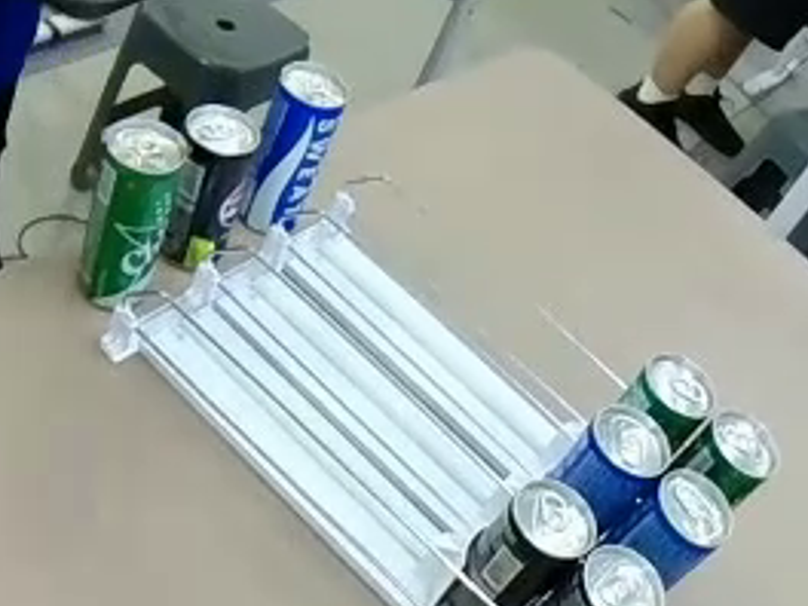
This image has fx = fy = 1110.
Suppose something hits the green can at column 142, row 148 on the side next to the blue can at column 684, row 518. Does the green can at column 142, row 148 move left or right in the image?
Left
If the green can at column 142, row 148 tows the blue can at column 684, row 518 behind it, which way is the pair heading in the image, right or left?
Left
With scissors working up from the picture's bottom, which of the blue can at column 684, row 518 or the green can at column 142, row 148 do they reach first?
The blue can
